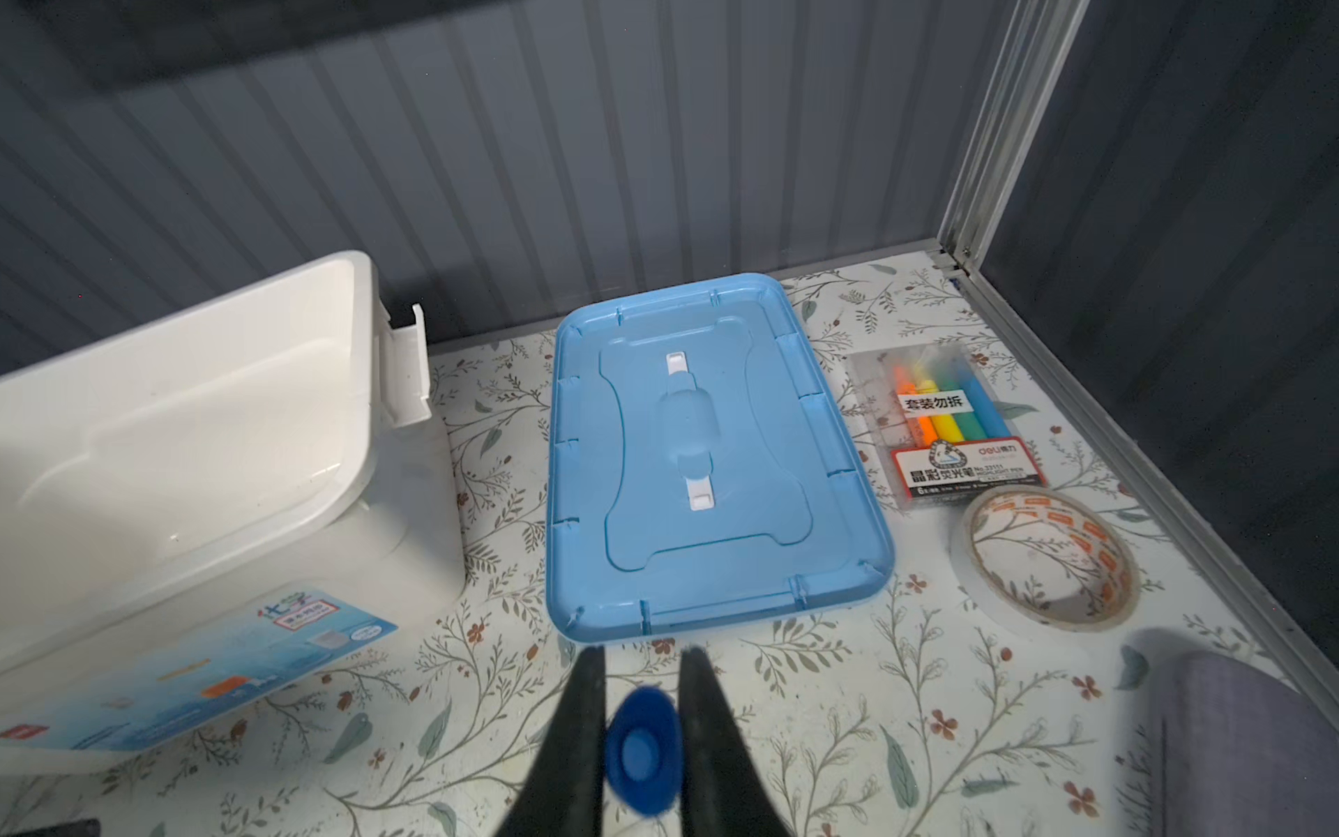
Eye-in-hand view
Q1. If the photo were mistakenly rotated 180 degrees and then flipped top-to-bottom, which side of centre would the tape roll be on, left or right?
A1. left

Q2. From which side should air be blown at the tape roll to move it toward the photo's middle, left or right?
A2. right

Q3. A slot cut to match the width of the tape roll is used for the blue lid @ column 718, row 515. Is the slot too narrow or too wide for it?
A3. too narrow

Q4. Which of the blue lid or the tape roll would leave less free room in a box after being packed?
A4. the blue lid

